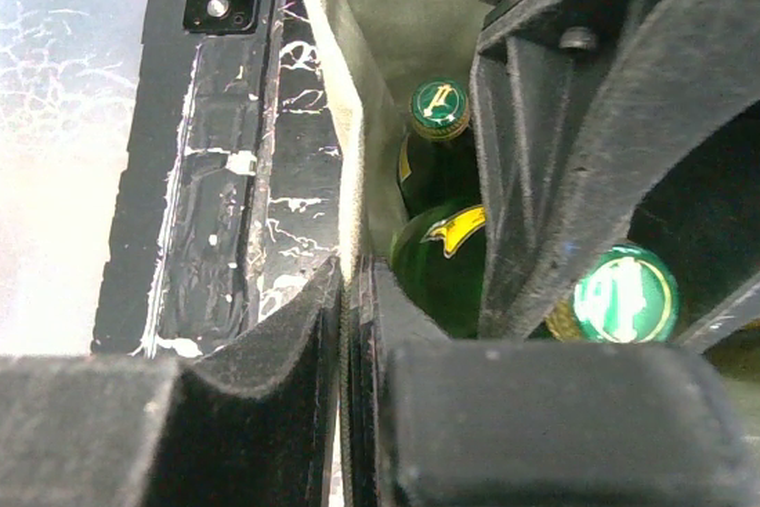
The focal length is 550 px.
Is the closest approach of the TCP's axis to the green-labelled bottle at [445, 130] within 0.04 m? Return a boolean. false
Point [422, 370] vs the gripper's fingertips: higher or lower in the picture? lower
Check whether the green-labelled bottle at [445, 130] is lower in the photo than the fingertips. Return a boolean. false
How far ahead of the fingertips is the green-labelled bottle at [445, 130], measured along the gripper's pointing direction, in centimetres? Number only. 10.2
